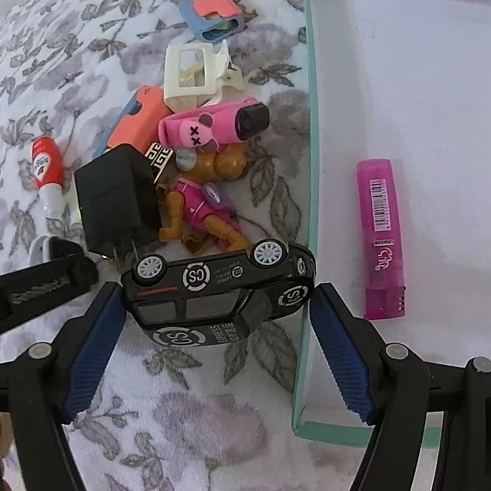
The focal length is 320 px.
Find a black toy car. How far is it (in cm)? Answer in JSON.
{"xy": [220, 288], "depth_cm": 10.2}
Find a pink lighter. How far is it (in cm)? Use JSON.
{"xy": [382, 238], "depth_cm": 13.6}
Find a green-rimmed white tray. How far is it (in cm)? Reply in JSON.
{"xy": [462, 172], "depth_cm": 13.8}
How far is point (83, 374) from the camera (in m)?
0.07
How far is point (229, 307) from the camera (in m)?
0.10
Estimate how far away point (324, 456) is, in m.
0.12
